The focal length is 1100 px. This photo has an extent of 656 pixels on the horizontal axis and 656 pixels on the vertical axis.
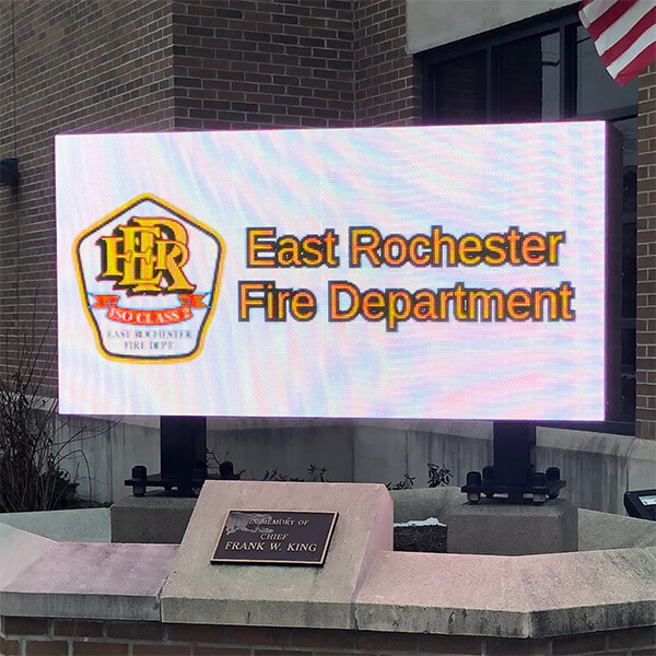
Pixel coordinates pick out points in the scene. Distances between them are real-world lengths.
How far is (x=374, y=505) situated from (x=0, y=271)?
34.2ft

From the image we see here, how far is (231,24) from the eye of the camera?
36.4 feet

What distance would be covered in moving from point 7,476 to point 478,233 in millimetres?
5052

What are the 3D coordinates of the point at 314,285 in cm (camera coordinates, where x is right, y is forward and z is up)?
(-7, 596, 23)

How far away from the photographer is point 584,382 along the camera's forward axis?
5.67m

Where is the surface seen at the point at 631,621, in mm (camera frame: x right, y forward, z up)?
(1292, 4691, -1250)

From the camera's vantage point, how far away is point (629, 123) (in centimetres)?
884

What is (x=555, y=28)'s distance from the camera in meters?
9.50

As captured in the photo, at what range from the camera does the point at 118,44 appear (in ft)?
38.6

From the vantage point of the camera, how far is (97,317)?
6.23 m

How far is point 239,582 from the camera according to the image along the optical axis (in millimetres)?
4938

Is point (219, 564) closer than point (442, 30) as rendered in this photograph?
Yes

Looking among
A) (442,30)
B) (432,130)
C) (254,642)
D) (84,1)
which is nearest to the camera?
(254,642)

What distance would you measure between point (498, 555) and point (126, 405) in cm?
225

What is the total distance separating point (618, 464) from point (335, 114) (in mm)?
5211

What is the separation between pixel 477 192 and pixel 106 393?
2363mm

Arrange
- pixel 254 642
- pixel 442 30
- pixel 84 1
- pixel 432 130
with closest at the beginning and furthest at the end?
pixel 254 642 → pixel 432 130 → pixel 442 30 → pixel 84 1

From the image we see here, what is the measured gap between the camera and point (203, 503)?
546 centimetres

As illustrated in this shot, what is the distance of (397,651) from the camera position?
4.72m

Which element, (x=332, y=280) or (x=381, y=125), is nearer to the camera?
(x=332, y=280)

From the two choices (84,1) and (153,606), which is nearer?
(153,606)

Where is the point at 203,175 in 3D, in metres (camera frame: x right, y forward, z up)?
(-0.69, 6.09, 0.84)

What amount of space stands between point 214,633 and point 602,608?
169 cm
